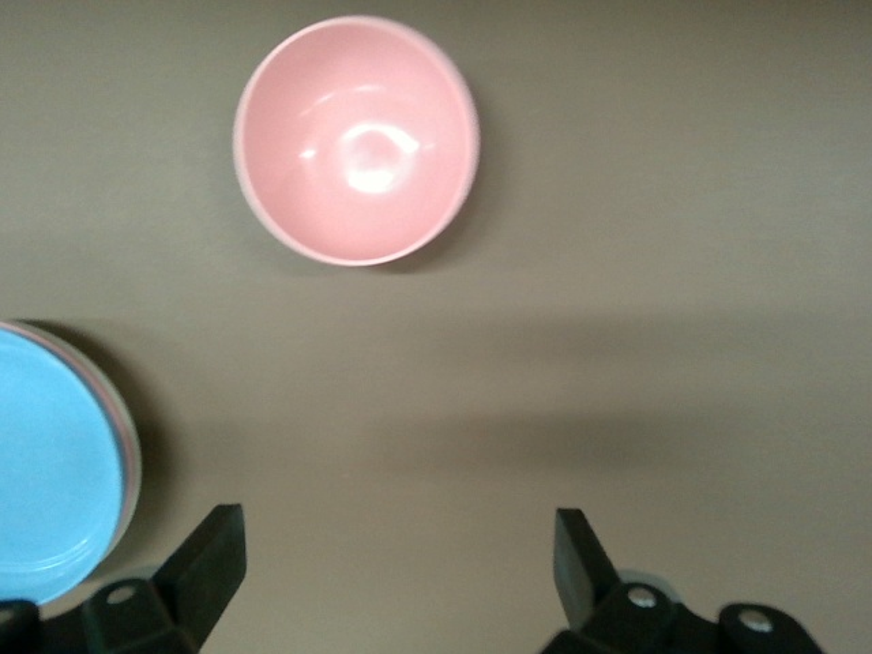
The straight-line distance between the gripper tips and the pink plate @ <356, 130> is 263 millimeters.
